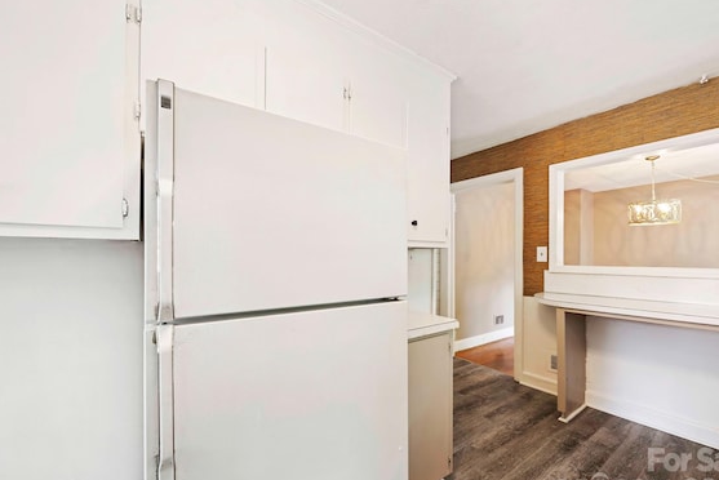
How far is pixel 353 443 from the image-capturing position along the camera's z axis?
36.8 inches

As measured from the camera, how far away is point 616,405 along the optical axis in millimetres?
2253

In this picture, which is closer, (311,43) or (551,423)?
(311,43)

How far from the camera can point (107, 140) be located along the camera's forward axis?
104 centimetres

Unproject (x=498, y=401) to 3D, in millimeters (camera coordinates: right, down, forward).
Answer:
(1138, 1322, 2467)

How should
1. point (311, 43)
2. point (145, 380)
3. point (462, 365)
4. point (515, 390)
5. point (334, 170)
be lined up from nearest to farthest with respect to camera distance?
point (145, 380), point (334, 170), point (311, 43), point (515, 390), point (462, 365)

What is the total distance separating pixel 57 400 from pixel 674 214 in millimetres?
4327

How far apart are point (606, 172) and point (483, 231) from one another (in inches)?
58.2

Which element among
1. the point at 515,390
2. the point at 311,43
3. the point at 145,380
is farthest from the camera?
the point at 515,390

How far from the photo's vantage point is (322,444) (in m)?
0.87

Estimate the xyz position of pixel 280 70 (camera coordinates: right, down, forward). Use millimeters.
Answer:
(-349, -755, 1422)

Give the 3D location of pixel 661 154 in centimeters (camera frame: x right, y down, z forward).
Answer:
(211, -60, 213)

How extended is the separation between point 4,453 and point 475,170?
3532mm

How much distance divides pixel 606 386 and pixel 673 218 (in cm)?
168

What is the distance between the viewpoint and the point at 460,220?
13.5 feet

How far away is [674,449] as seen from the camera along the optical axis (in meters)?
1.85

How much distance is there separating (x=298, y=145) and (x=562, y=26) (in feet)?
5.09

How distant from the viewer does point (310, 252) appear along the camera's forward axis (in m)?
0.87

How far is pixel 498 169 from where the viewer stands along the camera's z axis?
300 cm

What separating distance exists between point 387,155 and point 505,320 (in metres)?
4.24

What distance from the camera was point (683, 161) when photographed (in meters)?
3.01

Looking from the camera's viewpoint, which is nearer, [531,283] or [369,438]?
[369,438]

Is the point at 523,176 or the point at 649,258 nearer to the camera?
the point at 523,176
